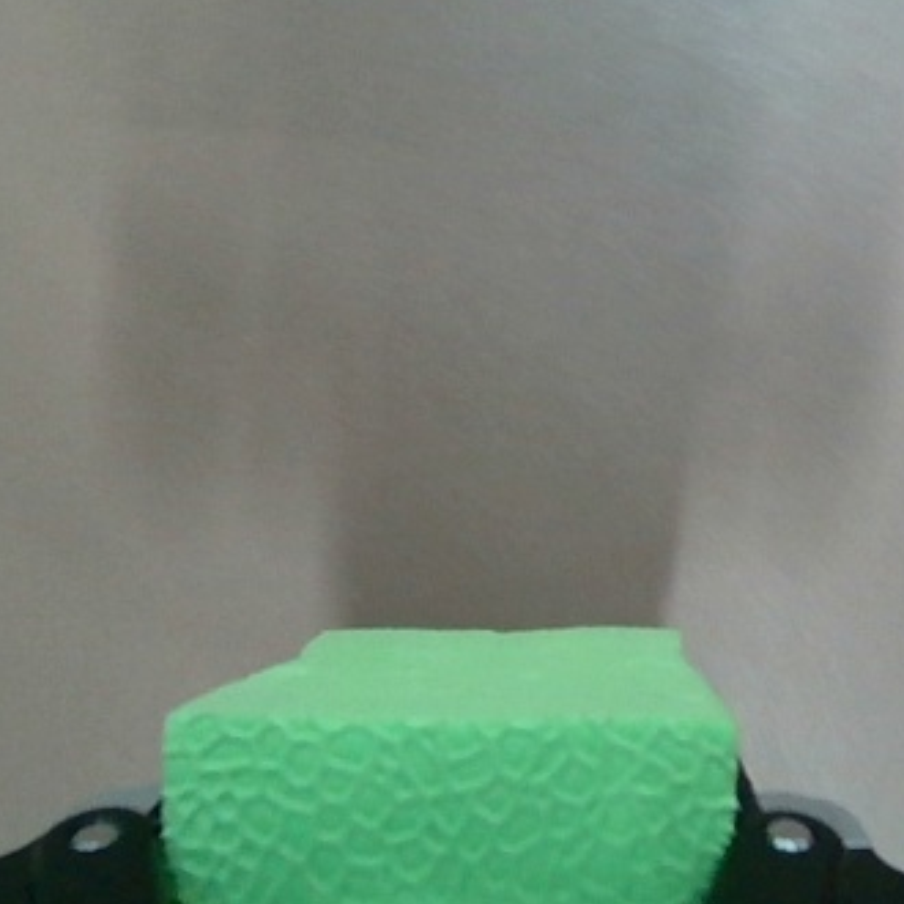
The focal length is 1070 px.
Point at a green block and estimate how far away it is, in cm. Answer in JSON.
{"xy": [423, 820], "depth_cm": 11.1}
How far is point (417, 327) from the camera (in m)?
0.201
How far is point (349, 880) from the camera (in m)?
0.111
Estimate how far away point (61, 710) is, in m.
0.205
